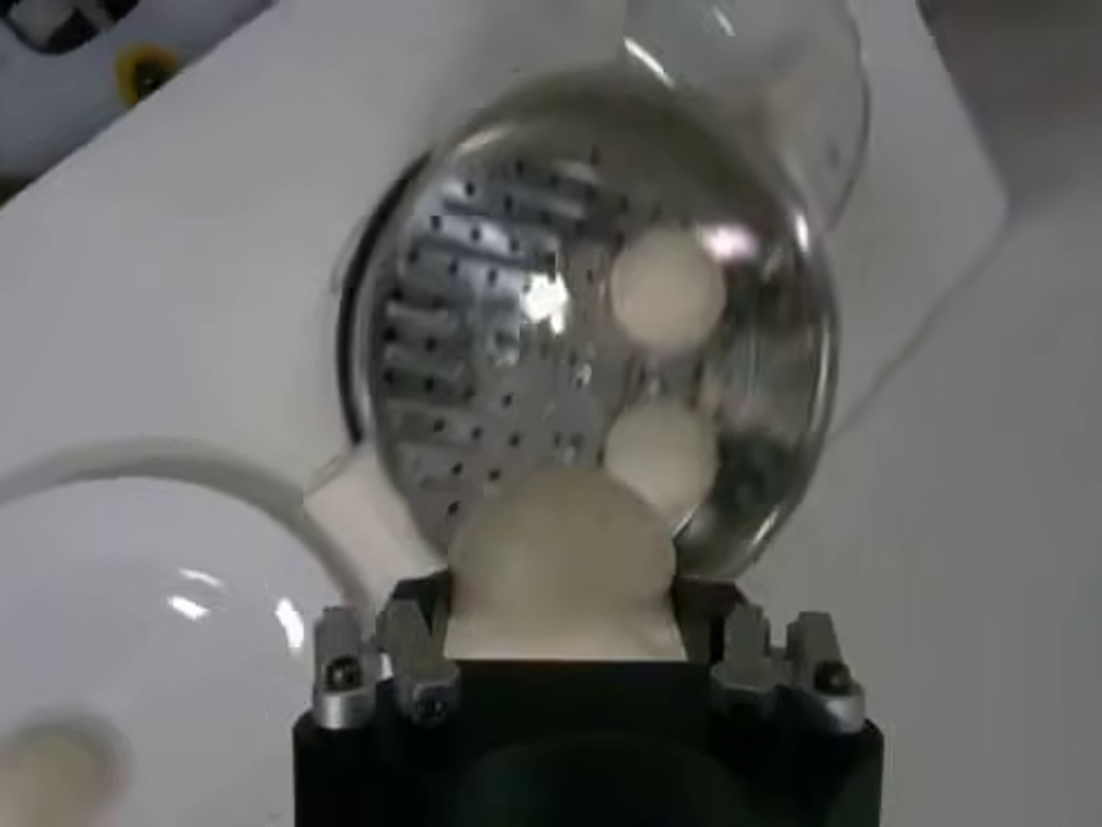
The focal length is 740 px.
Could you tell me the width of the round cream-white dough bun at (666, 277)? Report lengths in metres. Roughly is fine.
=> 0.07 m
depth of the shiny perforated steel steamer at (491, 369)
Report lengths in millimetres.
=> 441 mm
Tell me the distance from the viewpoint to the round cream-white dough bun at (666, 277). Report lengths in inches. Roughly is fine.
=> 18 in
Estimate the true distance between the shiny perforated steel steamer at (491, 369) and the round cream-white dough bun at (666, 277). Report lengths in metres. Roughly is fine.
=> 0.13 m
